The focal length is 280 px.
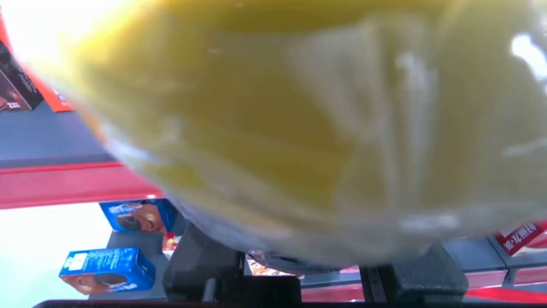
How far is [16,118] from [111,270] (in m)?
0.29

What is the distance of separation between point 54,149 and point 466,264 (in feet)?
2.33

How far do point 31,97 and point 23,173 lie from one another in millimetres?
86

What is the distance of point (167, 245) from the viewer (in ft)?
1.82

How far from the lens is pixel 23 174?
0.28m

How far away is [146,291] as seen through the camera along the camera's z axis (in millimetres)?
522

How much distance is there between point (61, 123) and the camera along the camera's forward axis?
0.30m

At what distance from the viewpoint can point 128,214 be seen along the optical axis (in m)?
0.57

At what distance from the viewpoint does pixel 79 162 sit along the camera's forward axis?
27.5 centimetres

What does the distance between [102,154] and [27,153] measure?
0.249ft

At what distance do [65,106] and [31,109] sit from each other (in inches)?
1.60

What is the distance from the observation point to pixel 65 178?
279 mm

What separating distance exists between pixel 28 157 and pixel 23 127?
0.05 m

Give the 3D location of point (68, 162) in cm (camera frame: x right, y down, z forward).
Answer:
(-20.3, 0.5, 27.5)

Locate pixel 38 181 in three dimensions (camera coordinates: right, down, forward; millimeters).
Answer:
(-236, 24, 279)

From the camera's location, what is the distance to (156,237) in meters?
0.59

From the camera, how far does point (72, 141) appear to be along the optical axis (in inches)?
11.26

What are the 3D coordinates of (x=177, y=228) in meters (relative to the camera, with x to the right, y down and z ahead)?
(-0.197, 0.144, 0.573)
